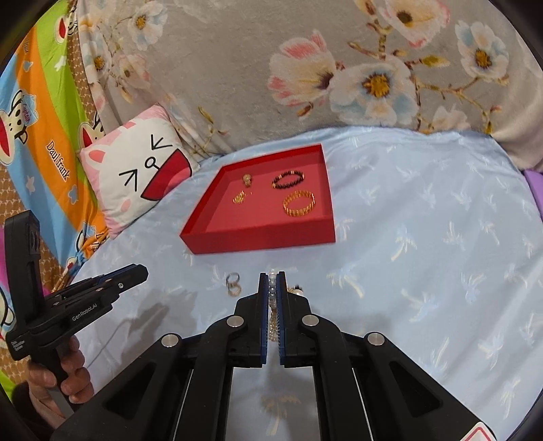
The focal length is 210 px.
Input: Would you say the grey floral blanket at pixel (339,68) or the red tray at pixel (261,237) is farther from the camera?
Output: the grey floral blanket
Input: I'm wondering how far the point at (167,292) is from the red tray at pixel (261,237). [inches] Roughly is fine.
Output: 7in
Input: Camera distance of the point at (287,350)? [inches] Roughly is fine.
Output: 3in
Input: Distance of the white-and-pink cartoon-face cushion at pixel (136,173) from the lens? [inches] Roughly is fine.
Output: 20in
